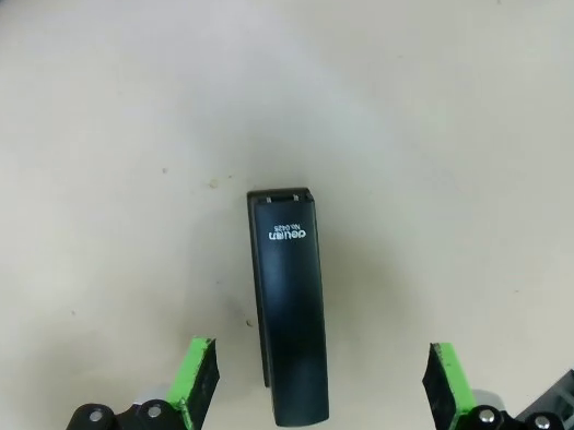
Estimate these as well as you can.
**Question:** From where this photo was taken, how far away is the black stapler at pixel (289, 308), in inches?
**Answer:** 7.0 in, roughly.

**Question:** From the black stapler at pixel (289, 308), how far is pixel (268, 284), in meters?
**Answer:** Looks like 0.015 m.

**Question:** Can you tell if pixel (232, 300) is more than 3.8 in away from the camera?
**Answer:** yep

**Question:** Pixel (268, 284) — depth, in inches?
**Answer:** 7.0 in or so.

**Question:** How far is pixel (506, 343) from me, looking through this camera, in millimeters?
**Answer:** About 250 mm.

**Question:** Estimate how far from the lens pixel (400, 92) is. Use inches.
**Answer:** 8.1 in or so.

